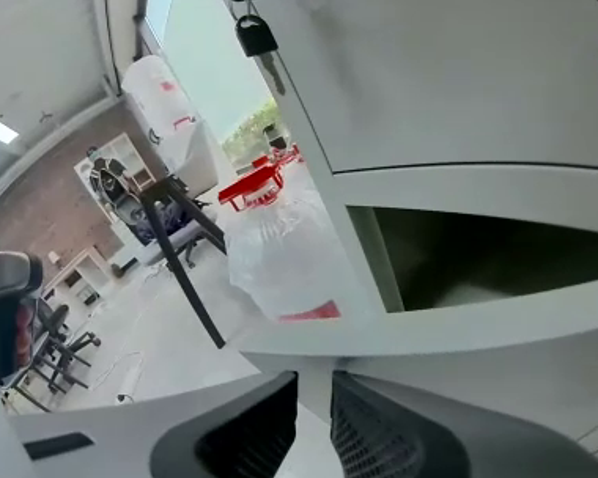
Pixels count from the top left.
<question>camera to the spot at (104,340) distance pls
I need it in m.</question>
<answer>I'd say 1.648 meters.</answer>
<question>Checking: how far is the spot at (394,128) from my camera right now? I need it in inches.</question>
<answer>Approximately 5.0 inches.</answer>
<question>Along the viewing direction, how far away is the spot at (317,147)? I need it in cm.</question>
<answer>18.8 centimeters or so.</answer>
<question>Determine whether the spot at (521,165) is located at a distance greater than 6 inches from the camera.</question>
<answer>No.</answer>
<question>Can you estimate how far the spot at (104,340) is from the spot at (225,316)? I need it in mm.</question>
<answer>Best guess: 1535 millimeters.</answer>
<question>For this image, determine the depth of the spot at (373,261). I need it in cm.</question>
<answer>Maybe 23.8 centimeters.</answer>
